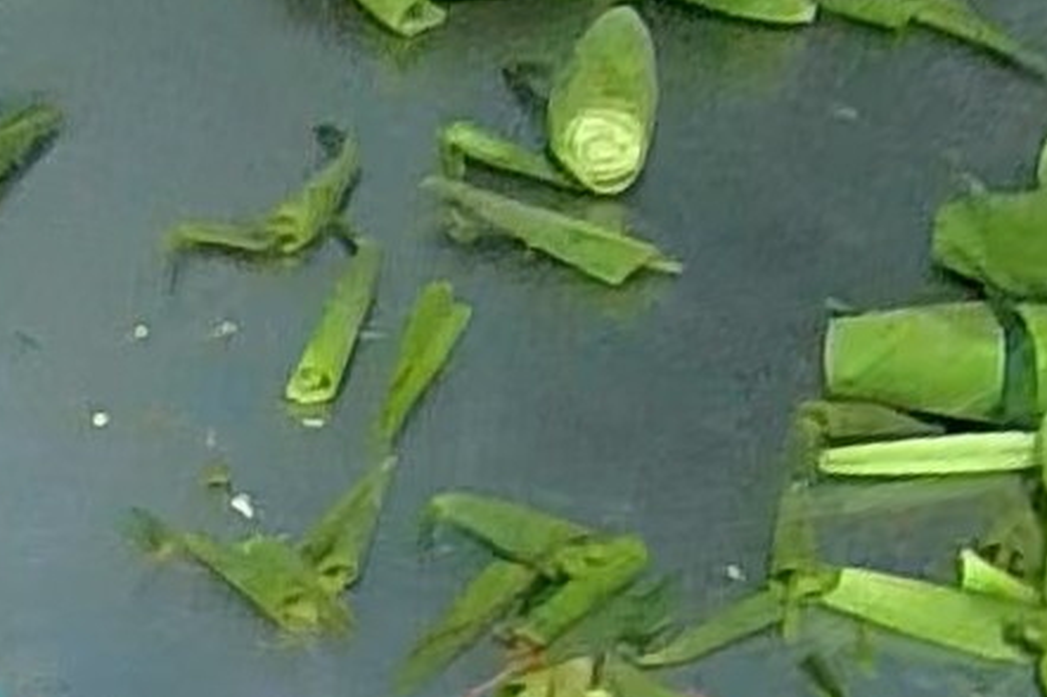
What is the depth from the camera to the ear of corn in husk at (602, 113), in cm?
110.8
